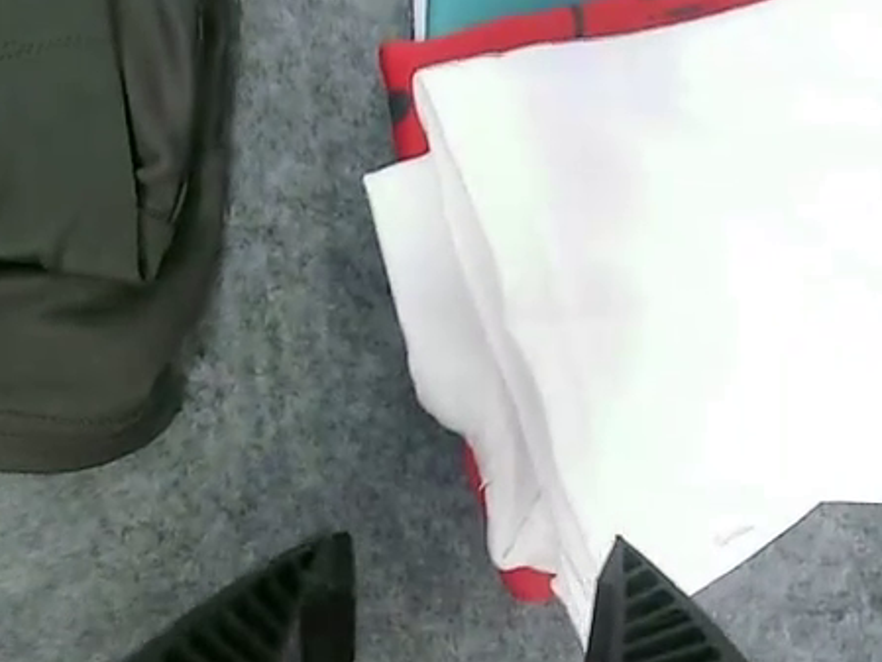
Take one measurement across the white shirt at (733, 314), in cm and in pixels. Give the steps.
Real span ≈ 13.3 cm
Opposite edges: (664, 25), (785, 530)
Span in the image = √((785 - 664)² + (530 - 25)²) = 519 px
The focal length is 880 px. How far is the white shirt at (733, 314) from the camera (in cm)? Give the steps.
Distance = focal length · real span / span in the image = 880 · 13.3 / 519 = 22.6 cm
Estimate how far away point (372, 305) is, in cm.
25.6
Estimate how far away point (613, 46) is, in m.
0.22
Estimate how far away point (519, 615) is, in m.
0.27
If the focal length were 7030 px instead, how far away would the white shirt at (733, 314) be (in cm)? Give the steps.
Distance = focal length · real span / span in the image = 7030 · 13.3 / 519 = 180.2 cm
